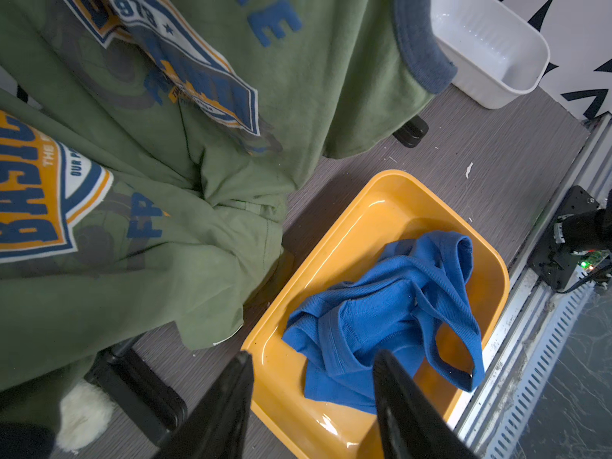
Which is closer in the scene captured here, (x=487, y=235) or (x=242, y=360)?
(x=242, y=360)

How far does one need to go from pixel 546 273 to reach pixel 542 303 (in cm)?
5.0

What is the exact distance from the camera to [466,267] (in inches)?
14.86

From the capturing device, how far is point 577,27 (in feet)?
1.615

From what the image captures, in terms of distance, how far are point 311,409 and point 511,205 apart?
0.483m

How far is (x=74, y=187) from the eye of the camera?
22.8cm

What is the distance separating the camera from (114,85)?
0.217m

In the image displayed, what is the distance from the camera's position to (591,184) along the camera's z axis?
0.505 metres

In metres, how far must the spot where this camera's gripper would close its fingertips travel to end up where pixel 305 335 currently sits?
0.281

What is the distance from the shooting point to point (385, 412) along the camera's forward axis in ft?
0.228

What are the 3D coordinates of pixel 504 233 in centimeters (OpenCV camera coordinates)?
(36.3, 0.6, 46.5)

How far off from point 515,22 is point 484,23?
54 millimetres

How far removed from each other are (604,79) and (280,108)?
2.483ft

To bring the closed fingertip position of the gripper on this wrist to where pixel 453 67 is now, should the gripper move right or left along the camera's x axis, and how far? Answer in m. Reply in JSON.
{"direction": "right", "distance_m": 0.090}

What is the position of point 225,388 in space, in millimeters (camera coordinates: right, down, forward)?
(-24, 44, 78)

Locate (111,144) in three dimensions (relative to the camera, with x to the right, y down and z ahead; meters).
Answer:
(-0.198, -0.082, 0.262)

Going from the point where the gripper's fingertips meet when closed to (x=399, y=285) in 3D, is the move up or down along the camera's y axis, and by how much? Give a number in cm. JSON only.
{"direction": "down", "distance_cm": 2.5}

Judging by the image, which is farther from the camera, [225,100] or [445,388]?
[445,388]

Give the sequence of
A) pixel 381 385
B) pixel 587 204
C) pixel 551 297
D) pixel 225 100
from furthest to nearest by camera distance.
pixel 587 204, pixel 551 297, pixel 225 100, pixel 381 385

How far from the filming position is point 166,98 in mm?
262

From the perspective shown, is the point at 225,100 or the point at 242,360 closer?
the point at 242,360

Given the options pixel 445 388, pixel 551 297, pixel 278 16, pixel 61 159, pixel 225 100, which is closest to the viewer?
pixel 278 16

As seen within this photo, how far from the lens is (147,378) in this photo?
0.331 meters

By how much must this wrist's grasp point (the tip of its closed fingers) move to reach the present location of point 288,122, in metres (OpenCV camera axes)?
(-0.015, -0.128, 0.106)

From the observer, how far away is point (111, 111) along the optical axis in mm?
232

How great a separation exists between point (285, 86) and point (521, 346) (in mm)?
523

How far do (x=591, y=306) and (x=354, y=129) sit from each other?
55.8 cm
